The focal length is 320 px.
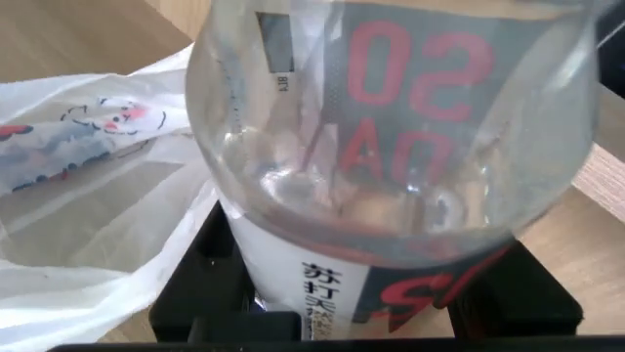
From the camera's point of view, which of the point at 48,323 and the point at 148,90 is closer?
the point at 48,323

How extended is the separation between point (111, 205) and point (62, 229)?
42mm

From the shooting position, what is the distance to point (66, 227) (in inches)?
10.84

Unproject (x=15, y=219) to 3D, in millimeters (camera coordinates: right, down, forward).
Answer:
(-242, 36, 257)

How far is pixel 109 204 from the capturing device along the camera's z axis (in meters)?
0.30

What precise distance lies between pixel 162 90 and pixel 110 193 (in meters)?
0.11

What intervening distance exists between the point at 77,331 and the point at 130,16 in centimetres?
45.4

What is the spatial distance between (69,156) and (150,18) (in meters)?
0.28

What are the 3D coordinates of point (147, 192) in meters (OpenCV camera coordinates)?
(-0.167, 0.018, 0.324)

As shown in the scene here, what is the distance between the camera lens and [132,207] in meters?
0.31

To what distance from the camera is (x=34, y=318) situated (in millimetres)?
182

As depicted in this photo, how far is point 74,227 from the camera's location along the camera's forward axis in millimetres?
278

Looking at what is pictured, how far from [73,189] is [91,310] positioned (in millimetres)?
148

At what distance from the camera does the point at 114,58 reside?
0.41 metres

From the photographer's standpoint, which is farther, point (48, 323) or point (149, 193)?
point (149, 193)

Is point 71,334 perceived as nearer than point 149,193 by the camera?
Yes

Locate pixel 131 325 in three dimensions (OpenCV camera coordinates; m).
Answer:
(-0.145, 0.121, 0.254)

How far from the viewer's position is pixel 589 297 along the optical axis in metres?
0.31

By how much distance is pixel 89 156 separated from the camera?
31.2 cm

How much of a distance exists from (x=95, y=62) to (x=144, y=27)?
0.11m

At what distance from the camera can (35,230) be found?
0.26 m
